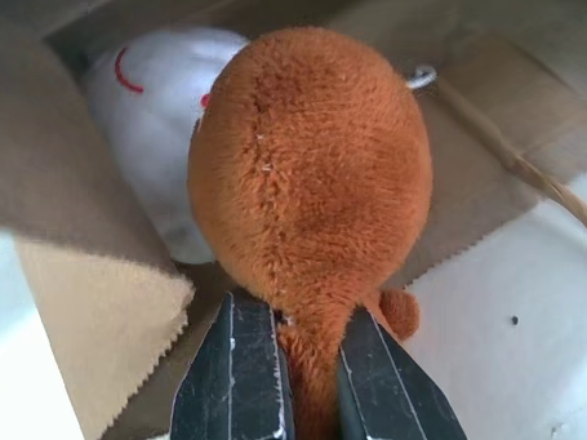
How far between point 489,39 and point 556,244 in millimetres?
73

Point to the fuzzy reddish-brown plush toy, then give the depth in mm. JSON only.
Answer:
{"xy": [311, 178], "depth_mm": 81}

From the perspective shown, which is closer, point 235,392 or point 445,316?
point 235,392

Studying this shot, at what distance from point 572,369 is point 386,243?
0.218 feet

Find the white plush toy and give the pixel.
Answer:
(150, 105)

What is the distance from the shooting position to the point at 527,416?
0.116 m

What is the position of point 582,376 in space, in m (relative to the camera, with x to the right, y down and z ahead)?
(0.064, 0.035, 0.117)

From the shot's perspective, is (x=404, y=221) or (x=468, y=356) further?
(x=468, y=356)

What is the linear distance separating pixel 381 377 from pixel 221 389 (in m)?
0.021

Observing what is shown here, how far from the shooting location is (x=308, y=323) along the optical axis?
0.077 metres

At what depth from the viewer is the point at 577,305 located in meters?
0.126

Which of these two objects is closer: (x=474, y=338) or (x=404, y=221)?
(x=404, y=221)

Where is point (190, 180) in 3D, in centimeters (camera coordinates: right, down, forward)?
(-1.8, -0.7, 8.9)

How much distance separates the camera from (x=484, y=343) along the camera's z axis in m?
0.126

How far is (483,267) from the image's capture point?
0.444 feet

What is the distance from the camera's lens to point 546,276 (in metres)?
0.131

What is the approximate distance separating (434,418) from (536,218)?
9.0 centimetres

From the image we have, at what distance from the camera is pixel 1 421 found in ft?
0.501

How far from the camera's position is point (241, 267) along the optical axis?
0.271 feet
